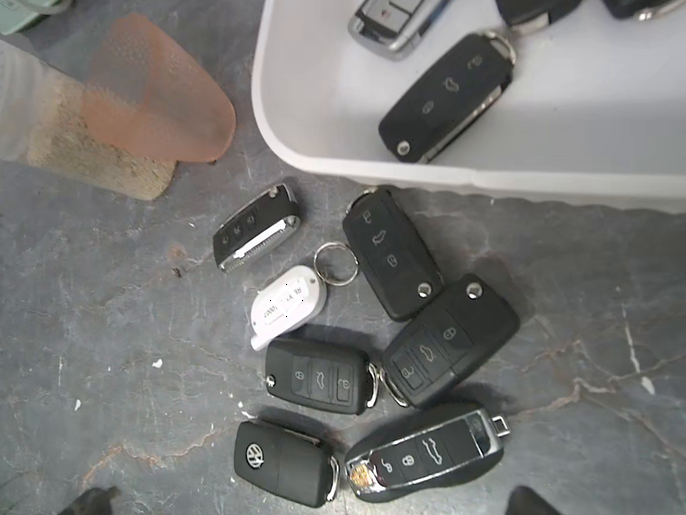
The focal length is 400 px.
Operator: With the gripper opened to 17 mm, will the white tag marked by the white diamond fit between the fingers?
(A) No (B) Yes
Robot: (A)
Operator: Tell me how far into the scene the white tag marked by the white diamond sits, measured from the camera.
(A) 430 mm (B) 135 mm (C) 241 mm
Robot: (C)
